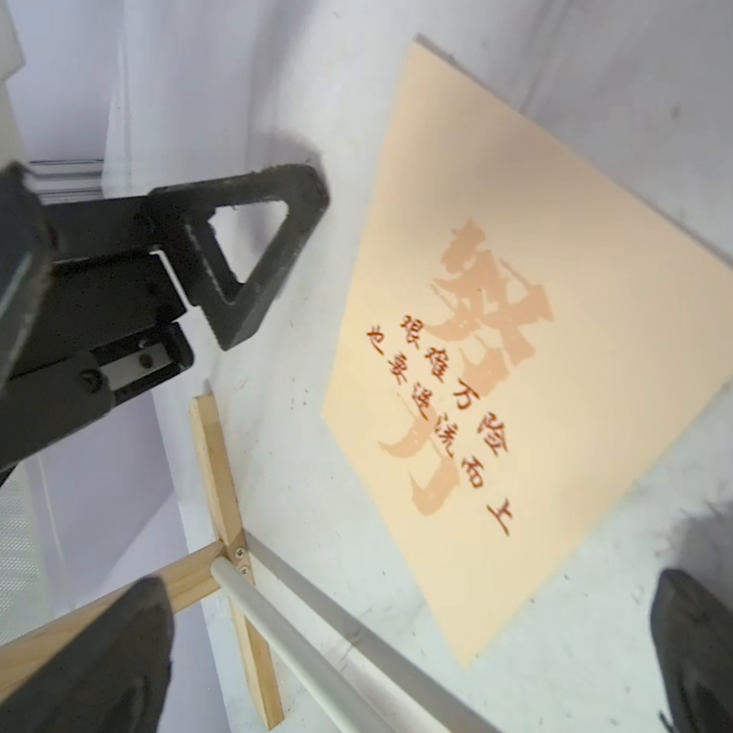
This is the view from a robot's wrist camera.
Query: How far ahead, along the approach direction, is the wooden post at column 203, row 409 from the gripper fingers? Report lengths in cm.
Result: 22.8 cm
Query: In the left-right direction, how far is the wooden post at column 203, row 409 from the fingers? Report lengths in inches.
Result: left 5.7 in
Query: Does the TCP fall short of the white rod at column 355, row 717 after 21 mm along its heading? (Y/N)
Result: Y
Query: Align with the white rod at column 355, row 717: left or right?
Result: left
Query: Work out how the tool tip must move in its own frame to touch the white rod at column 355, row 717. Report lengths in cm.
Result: left 2.0 cm; down 12.6 cm; forward 4.6 cm
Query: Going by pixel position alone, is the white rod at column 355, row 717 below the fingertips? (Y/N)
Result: Y
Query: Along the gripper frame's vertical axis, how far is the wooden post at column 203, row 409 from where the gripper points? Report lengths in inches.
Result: down 5.1 in
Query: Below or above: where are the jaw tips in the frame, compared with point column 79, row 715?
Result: above
